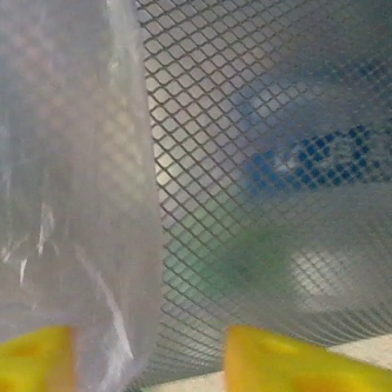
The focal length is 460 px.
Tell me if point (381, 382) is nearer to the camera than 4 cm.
No.
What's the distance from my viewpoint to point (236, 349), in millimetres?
85
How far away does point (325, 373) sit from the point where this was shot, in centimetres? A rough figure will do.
7
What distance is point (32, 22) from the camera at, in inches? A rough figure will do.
4
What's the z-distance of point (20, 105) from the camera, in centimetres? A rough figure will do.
9
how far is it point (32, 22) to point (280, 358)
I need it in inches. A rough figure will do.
3
